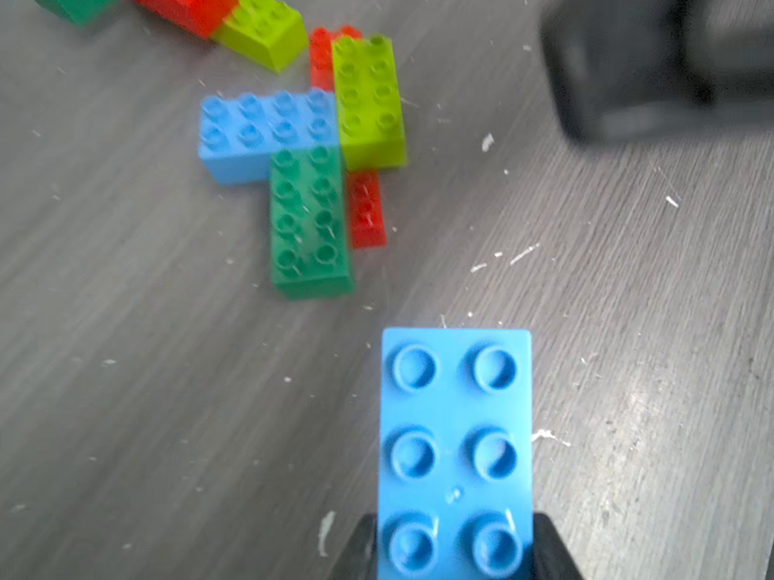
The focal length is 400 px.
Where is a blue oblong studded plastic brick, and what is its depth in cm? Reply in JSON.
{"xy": [457, 440], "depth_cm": 8.2}
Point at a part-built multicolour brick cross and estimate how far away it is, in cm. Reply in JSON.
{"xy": [307, 218], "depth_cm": 18.2}
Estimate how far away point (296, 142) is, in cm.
19.2
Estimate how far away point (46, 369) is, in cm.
18.6
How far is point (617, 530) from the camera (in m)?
0.178
